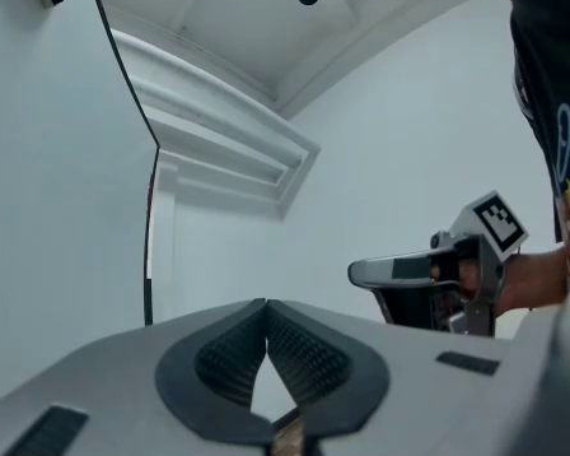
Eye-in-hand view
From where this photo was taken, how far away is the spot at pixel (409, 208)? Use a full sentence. The photo places the spot at pixel (409, 208) at a depth of 98.1cm.
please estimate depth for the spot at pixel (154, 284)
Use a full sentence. Along the camera's viewing axis, the spot at pixel (154, 284) is 80.6cm out.
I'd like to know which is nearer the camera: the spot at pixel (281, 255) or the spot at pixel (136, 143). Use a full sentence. Measured from the camera, the closer of the spot at pixel (281, 255) and the spot at pixel (136, 143) is the spot at pixel (136, 143).
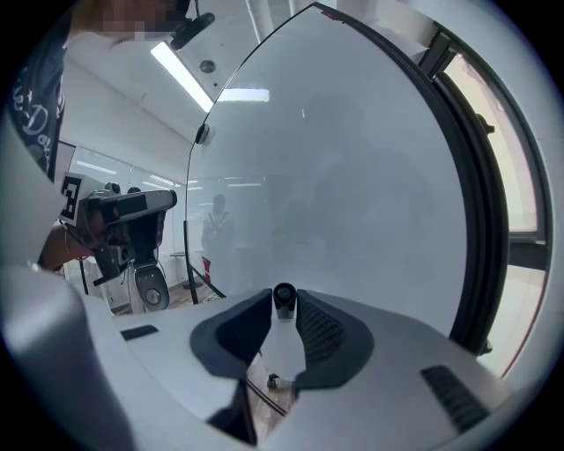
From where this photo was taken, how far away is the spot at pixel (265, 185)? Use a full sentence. The photo places the spot at pixel (265, 185) at a depth of 22.3cm.
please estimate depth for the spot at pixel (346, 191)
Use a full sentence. Along the camera's viewing axis, the spot at pixel (346, 191) is 13.1cm out.
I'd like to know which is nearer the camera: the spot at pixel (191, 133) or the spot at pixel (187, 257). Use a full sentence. Measured from the camera, the closer of the spot at pixel (191, 133) and the spot at pixel (187, 257) is the spot at pixel (187, 257).
